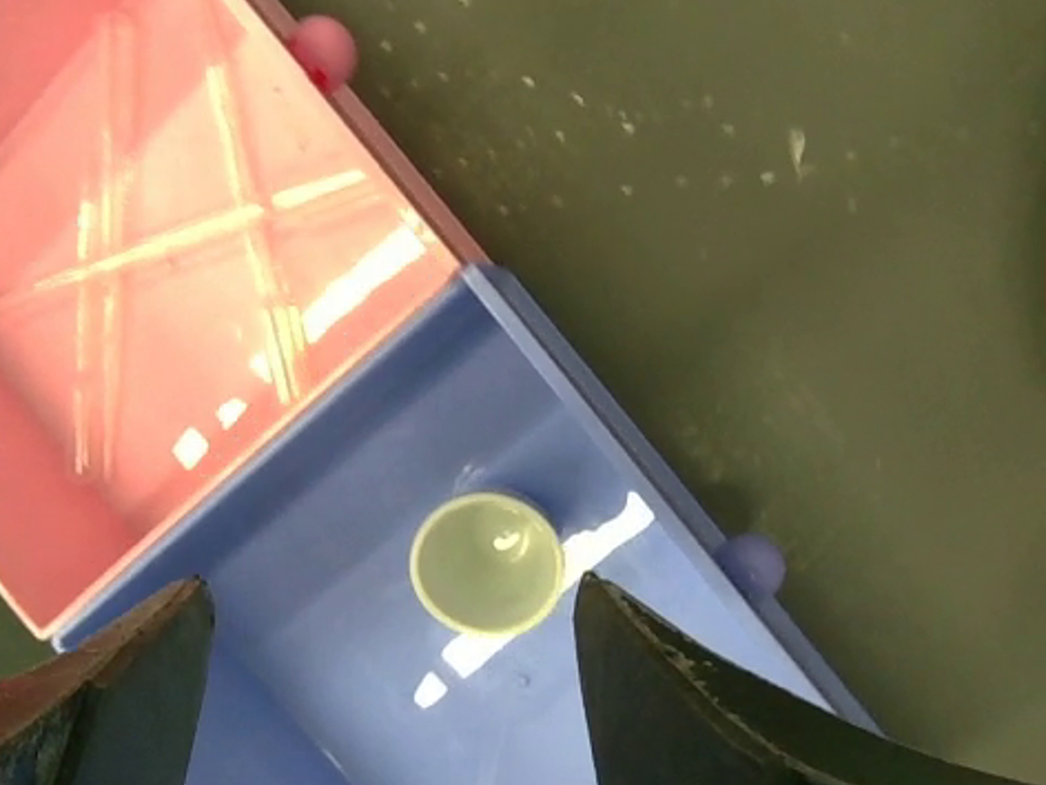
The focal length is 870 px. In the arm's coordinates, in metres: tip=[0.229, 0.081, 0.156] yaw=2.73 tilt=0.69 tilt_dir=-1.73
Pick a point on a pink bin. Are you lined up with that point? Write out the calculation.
Pink bin: at (72, 242)
Spot straight below the gripper: (484, 454)
Gap right in the picture ≈ -0.146 m
Gap up in the picture ≈ 0.067 m
Picture right, in the arm's axes = (cos(yaw), sin(yaw)) = (cos(2.73), sin(2.73)) = (-0.916, 0.400)
Picture up, in the arm's axes = (-sin(yaw), cos(yaw)) = (-0.400, -0.916)
Move = gap right × picture right + gap up × picture up = -0.146 × (-0.916, 0.400) + 0.067 × (-0.400, -0.916) = (0.107, -0.120) m
Target = tip + move = (0.229, 0.081) + (0.107, -0.120) = (0.336, -0.039) m
Length of the move = √(0.107² + (-0.120)²) = 0.161 m
Lined up (within 0.02 m)? 0.161 ≥ 0.02, so no
